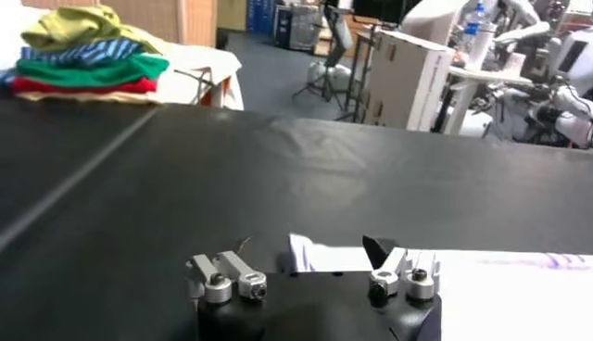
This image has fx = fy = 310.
the camera and the point at (446, 324) less than 4.4 in apart? -> No.
Tell me which of the point at (115, 102) and the point at (195, 68) sits nearer to the lens. -> Out of the point at (115, 102) and the point at (195, 68), closest to the camera is the point at (115, 102).
the depth at the point at (56, 212)? Round it. -> The z-distance from the camera to the point at (56, 212) is 12 in.
Between the point at (44, 91) and the point at (183, 315), what's closest to the camera? -> Measured from the camera, the closer of the point at (44, 91) and the point at (183, 315) is the point at (183, 315).
distance camera the point at (466, 296)
Round it. -> The distance from the camera to the point at (466, 296) is 10 in.
